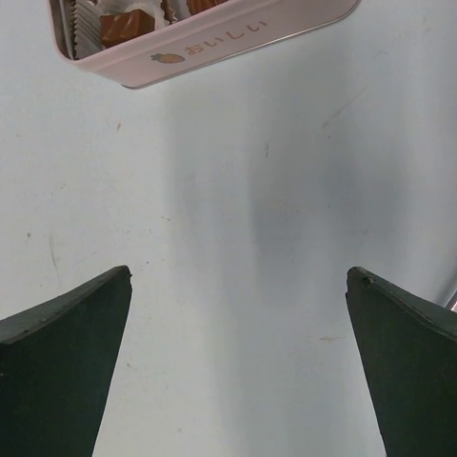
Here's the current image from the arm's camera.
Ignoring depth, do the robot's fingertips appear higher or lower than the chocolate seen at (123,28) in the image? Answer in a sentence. The robot's fingertips are lower in the image.
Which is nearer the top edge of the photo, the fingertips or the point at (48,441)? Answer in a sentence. The fingertips are nearer the top of the photo than the point at (48,441).
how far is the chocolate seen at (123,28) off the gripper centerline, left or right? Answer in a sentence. To line the gripper up with the chocolate seen at (123,28), it needs to move 0.08 meters to the left.
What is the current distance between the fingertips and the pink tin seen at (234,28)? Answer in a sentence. The pink tin seen at (234,28) sits 0.14 meters from the gripper's fingertips.
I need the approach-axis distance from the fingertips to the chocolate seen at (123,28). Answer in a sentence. The remaining forward travel before the fingers are even with the chocolate seen at (123,28) is 0.18 meters.
